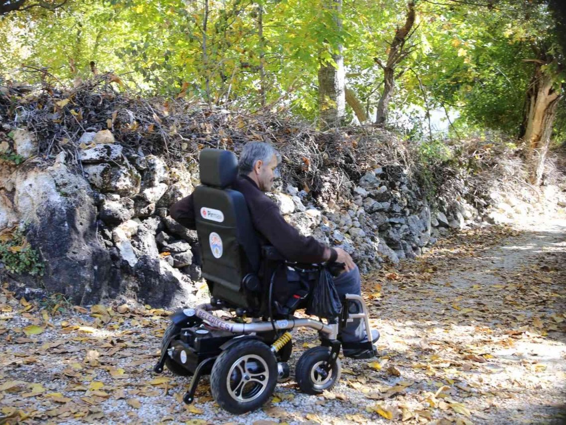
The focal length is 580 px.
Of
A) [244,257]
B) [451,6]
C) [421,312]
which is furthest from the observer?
[451,6]

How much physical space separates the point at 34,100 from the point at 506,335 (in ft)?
18.1

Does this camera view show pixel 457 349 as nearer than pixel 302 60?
Yes

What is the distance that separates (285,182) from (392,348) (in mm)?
3801

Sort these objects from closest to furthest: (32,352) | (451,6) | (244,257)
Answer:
1. (244,257)
2. (32,352)
3. (451,6)

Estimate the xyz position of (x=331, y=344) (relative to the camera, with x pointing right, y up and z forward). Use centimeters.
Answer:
(34, -93, 407)

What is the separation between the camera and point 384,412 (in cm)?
379

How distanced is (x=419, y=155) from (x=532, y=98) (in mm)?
7829

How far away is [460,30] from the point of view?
49.2ft

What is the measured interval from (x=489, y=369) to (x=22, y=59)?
502 inches

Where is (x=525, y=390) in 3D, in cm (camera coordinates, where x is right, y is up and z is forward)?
(178, -131, 428)

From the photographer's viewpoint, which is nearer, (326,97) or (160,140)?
(160,140)

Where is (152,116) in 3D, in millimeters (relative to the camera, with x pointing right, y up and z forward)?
(-1571, 1153, 6882)

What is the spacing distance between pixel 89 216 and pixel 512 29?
35.3 feet

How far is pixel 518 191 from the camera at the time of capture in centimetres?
1616

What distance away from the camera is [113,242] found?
600cm

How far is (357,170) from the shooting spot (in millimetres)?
10053

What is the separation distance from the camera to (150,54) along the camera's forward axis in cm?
918

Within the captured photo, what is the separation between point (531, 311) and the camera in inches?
266

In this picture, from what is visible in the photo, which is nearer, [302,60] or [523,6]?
[523,6]

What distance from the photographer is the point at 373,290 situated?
7.78 meters

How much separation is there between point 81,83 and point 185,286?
261 cm

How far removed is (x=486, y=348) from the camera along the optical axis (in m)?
5.35
